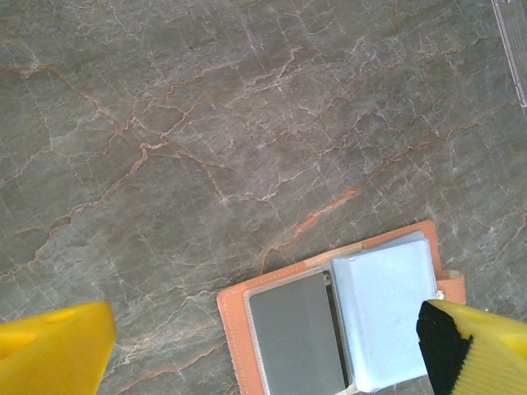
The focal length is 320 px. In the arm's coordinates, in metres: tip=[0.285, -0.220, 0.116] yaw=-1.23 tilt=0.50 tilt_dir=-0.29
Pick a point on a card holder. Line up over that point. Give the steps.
Card holder: at (232, 329)
Going straight down, the gripper lands at: (212, 248)
Offset right in the picture ≈ 0.010 m
Offset up in the picture ≈ -0.048 m
Picture right, in the arm's axes = (cos(yaw), sin(yaw)) = (cos(-1.23), sin(-1.23)) = (0.334, -0.942)
Picture up, in the arm's axes = (-sin(yaw), cos(yaw)) = (0.942, 0.334)
Move = offset right · picture right + offset up · picture up = 0.010 · (0.334, -0.942) + (-0.048) · (0.942, 0.334) = (-0.042, -0.025) m
Goal = tip + move = (0.285, -0.220) + (-0.042, -0.025) = (0.243, -0.245) m
Length of the move = √((-0.042)² + (-0.025)²) = 0.049 m
Lined up before the move (within 0.02 m)? 0.049 ≥ 0.02, so no
